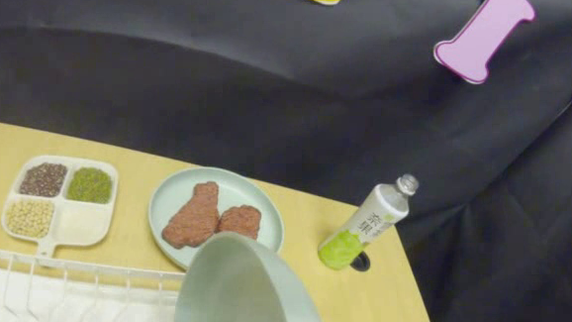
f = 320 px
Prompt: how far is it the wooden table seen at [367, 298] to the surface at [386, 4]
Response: ~58.8 cm

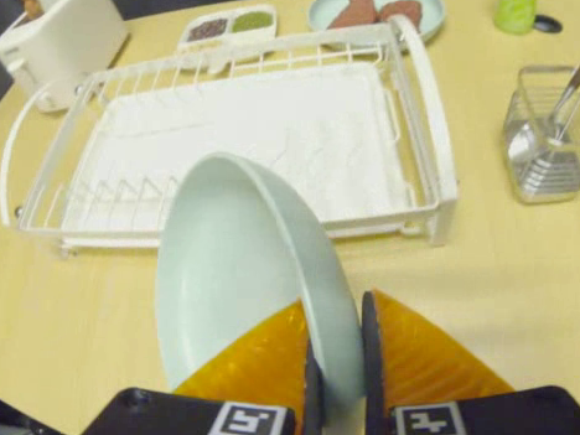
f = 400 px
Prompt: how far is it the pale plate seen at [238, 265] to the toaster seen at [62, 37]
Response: ~47.1 cm

